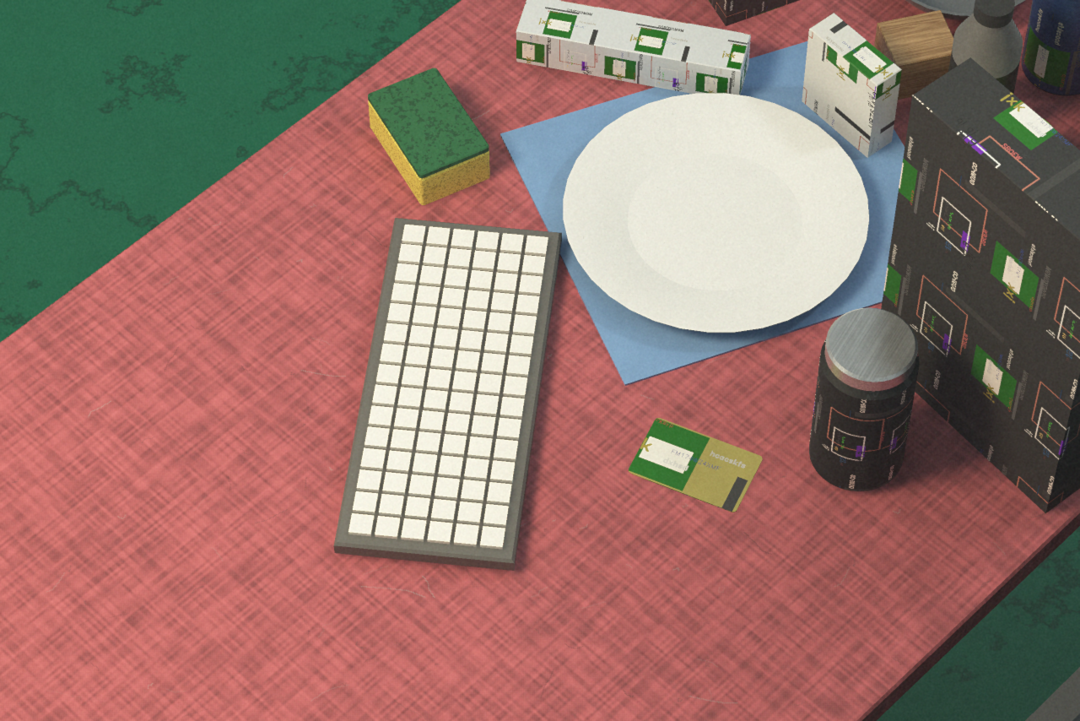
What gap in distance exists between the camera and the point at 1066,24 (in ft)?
7.709

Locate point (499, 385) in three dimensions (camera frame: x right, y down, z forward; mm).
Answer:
(-30, 18, 2234)

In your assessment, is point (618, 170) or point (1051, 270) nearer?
point (1051, 270)

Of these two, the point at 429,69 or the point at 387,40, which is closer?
the point at 429,69

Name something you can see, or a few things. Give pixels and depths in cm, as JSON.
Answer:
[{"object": "box", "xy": [632, 47], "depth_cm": 240.0}, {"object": "sponge", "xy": [429, 136], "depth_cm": 234.7}]

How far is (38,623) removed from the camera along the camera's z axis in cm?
213.8

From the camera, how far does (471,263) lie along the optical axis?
2.304 m

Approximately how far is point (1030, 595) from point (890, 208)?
3.260 ft

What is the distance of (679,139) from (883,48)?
0.598 feet

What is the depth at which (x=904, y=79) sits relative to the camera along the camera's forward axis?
240.0cm

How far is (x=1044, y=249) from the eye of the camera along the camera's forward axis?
1999 millimetres

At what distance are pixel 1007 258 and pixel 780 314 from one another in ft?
0.877

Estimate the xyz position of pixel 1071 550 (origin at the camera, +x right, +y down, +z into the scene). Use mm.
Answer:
(576, 206, 3271)

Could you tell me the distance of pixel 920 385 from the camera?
223.9cm

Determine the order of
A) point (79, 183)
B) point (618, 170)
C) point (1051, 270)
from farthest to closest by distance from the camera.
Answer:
point (79, 183) → point (618, 170) → point (1051, 270)

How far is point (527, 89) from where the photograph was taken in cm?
242.7

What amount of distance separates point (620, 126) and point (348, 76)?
52.62 inches

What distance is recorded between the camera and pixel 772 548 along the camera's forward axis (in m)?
2.172
